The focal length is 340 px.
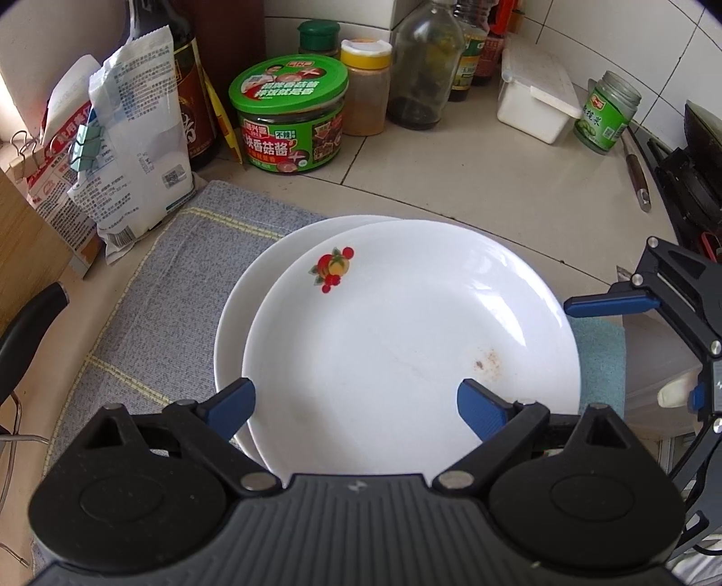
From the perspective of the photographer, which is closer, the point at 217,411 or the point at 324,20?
the point at 217,411

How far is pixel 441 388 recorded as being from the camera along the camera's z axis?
182 millimetres

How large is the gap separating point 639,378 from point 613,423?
26.5 centimetres

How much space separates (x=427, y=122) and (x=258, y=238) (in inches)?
8.84

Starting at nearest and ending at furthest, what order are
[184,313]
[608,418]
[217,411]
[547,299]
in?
[608,418], [217,411], [547,299], [184,313]

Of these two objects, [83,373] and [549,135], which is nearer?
[83,373]

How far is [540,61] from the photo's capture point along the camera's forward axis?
0.347m

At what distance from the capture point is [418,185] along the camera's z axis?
0.965 feet

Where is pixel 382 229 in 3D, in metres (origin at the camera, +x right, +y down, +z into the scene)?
(0.014, -0.042, 0.191)

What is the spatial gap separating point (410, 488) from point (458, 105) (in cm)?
44.7

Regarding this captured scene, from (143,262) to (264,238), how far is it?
0.343ft

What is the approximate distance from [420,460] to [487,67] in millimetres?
495

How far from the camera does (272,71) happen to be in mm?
242

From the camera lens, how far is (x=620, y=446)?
6.5 centimetres

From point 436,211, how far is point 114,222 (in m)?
0.269

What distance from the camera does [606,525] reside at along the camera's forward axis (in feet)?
0.123

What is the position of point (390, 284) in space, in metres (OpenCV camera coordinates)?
(0.019, -0.011, 0.197)

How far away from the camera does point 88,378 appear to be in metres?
0.188

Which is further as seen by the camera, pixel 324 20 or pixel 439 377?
pixel 324 20

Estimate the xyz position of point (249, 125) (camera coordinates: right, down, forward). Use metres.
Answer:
(-0.089, -0.146, 0.241)

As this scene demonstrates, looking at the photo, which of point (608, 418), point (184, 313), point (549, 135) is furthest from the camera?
point (549, 135)

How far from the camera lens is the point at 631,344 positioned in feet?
0.835

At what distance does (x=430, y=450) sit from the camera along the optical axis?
6.48 inches
